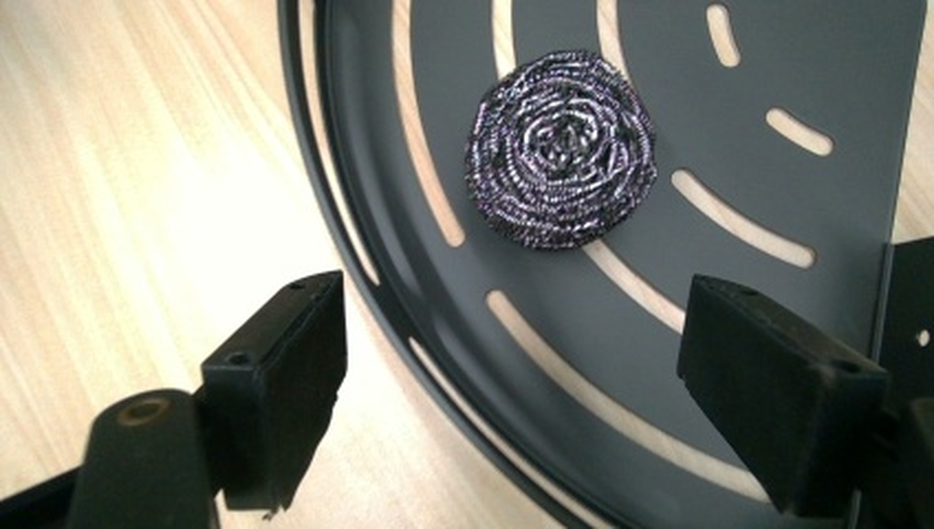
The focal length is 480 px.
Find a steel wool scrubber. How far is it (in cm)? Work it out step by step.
Position in the image: (562, 146)
Endpoints: (478, 206), (638, 99)
Span in the image = √((638 − 478)² + (206 − 99)²) = 192 px
True span ≈ 5.7 cm
Depth = focal length × true span ÷ span in the image = 480 × 5.7 ÷ 192 = 14.2 cm
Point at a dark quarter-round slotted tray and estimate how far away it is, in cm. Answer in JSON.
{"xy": [813, 76], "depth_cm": 17.3}
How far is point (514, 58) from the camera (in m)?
0.18
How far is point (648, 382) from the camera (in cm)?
16.9
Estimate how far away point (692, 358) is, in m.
0.09
